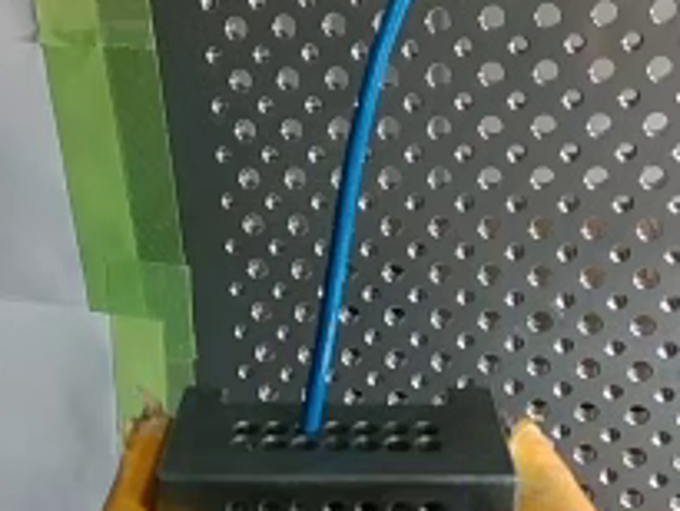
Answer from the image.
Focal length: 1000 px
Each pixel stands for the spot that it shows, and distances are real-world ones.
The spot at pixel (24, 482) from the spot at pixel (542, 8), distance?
0.344 metres.

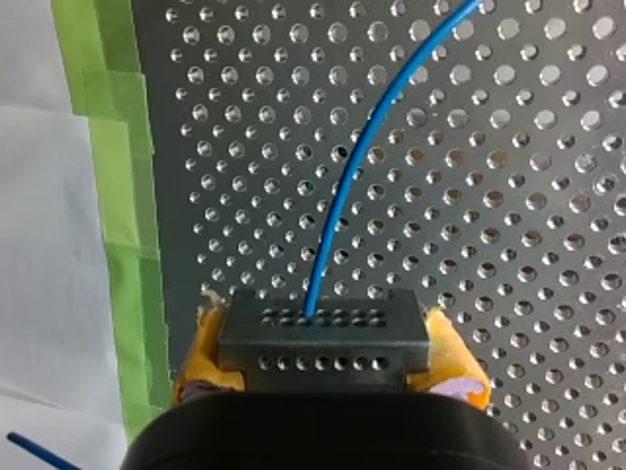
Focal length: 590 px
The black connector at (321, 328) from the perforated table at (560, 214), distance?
0.208 metres.

